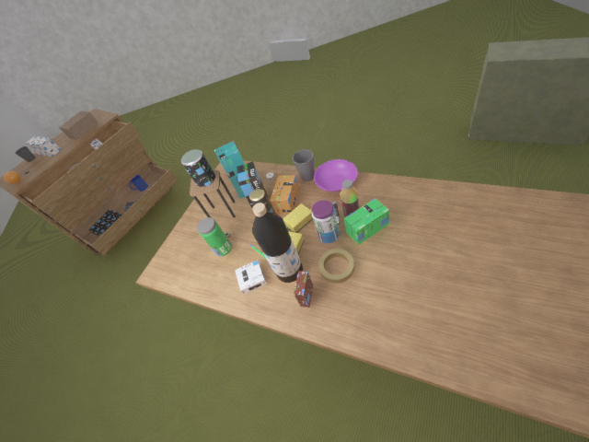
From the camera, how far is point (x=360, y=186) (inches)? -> approximately 44.5 inches
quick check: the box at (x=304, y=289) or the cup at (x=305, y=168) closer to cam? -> the box
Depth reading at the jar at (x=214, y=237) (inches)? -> approximately 39.1 inches
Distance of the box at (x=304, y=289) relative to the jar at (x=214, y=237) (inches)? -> approximately 13.7 inches
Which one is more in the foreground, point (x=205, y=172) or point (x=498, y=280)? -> point (x=498, y=280)
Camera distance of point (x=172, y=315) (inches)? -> approximately 77.1 inches
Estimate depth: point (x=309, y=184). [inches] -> approximately 47.0 inches
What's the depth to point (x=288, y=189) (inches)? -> approximately 43.2 inches
